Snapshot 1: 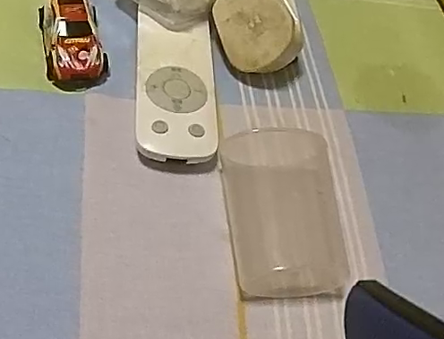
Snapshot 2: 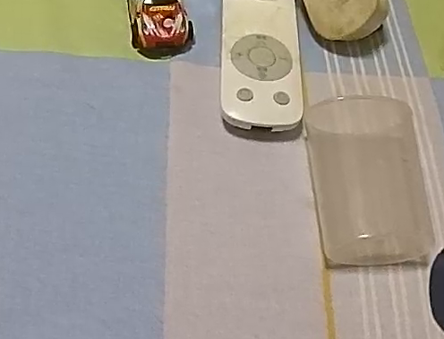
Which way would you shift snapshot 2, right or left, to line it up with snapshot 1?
left
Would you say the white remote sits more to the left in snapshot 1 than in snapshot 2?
yes
